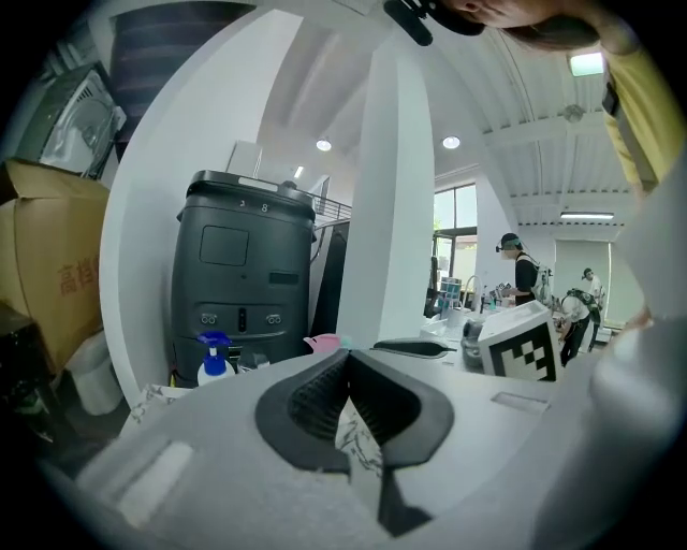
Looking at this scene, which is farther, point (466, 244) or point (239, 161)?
point (466, 244)

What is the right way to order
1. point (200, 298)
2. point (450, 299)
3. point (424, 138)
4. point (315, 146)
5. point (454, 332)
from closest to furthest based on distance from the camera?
point (200, 298) < point (424, 138) < point (454, 332) < point (450, 299) < point (315, 146)

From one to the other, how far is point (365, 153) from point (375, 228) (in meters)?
0.354

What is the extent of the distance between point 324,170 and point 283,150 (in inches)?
62.37

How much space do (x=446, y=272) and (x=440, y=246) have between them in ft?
3.212

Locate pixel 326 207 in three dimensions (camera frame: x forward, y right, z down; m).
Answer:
(5.630, -0.695, -2.386)

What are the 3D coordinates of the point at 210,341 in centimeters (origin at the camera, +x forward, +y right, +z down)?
(15.4, -16.3, 8.2)

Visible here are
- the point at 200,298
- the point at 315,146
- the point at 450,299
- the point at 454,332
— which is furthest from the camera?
the point at 315,146

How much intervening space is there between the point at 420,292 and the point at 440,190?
6585 mm

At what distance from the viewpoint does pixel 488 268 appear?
153.73 inches

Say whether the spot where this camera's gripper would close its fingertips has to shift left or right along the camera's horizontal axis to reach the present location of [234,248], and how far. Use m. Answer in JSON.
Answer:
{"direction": "left", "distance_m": 0.376}

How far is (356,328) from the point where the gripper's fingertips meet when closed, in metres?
0.427

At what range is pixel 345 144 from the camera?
461.8 cm

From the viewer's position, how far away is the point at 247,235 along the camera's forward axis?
0.490 m

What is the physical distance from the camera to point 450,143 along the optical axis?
375.9 centimetres

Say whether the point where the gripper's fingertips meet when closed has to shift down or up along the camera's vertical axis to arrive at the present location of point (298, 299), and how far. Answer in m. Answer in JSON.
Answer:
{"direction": "down", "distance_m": 0.051}

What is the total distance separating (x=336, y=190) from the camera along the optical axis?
5617mm

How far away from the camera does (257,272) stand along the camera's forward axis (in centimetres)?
52.1

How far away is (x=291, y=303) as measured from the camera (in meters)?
0.612

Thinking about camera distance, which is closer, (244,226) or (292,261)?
(244,226)

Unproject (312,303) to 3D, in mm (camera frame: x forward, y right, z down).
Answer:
(974, -203, 186)

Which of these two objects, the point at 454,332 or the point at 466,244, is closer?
the point at 454,332

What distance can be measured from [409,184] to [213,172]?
1.971ft

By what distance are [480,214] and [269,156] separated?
7.070 metres

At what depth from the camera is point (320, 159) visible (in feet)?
16.660

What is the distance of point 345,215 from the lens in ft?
19.689

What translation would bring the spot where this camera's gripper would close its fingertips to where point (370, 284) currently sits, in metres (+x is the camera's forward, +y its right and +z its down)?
(0.366, 0.066, -0.021)
